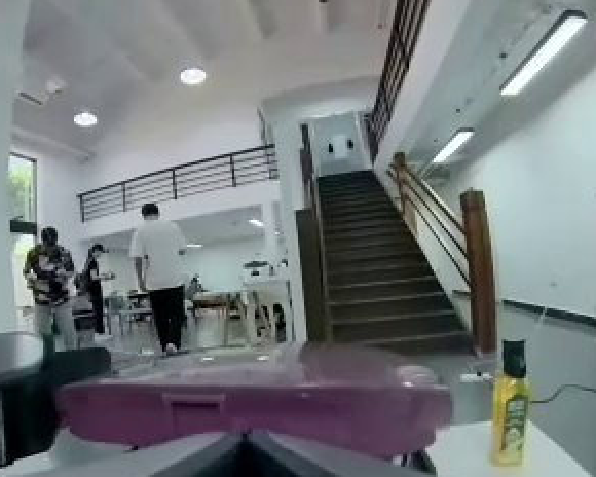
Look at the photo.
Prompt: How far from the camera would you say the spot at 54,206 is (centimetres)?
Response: 649.7

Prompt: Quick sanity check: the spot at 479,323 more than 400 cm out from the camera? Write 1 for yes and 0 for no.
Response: 0

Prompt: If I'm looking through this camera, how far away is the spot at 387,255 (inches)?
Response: 147.8

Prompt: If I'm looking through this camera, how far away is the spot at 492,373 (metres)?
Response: 1.841

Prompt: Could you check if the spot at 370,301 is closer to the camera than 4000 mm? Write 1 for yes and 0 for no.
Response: 1

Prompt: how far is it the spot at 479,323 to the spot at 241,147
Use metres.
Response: 6.319

